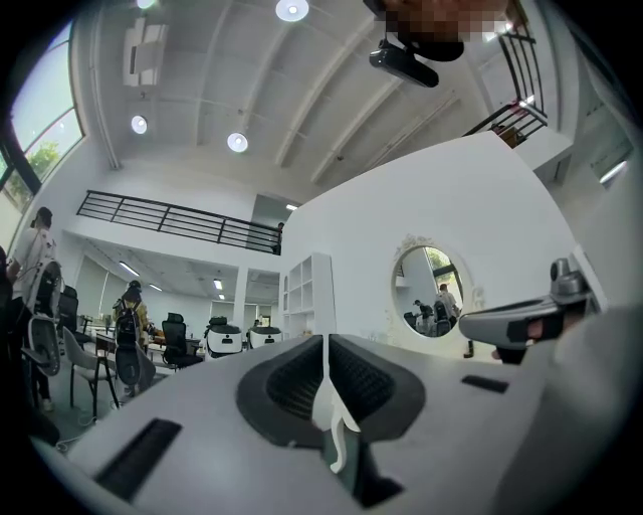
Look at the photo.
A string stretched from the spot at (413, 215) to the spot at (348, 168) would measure 448 centimetres.
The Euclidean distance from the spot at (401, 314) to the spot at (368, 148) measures 479 centimetres.
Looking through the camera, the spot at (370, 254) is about 128 centimetres away.
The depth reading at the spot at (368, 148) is 386 centimetres.
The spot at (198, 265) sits 299 centimetres from the camera.
